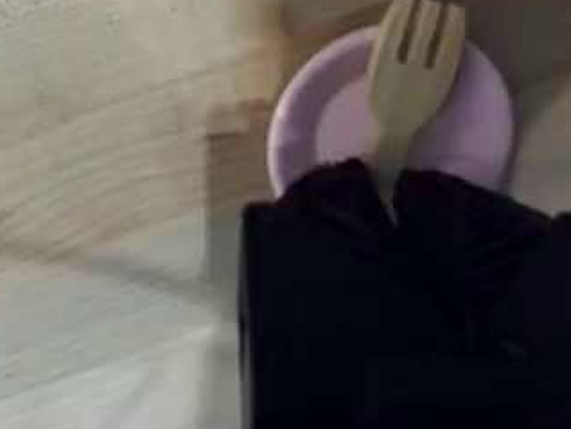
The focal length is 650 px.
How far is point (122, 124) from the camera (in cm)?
21.0
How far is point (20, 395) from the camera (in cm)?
24.2
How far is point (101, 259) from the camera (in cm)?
22.5
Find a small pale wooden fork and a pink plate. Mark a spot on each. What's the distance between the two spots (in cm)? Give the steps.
Small pale wooden fork: at (417, 54), depth ≈ 19.4 cm
Pink plate: at (320, 131), depth ≈ 20.9 cm
Gap in the image plane ≈ 3.5 cm
Depth gap = 20.9 − 19.4 = 1.5 cm
Straight-line distance = √(gap in the image plane² + depth gap²) = √(3.5² + 1.5²) = 3.8 cm
